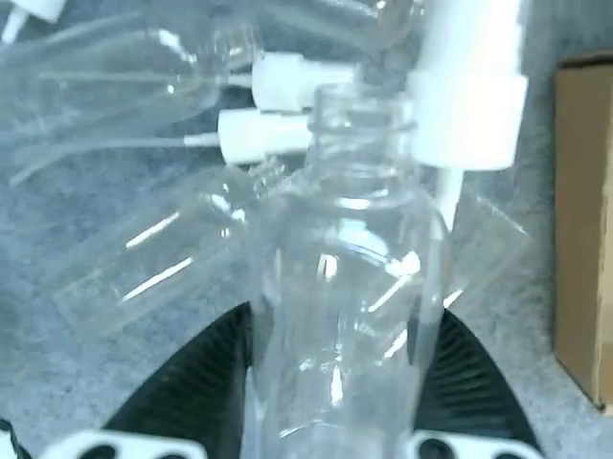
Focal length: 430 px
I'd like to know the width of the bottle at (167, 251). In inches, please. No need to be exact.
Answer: 2 inches.
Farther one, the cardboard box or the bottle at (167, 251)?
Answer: The bottle.
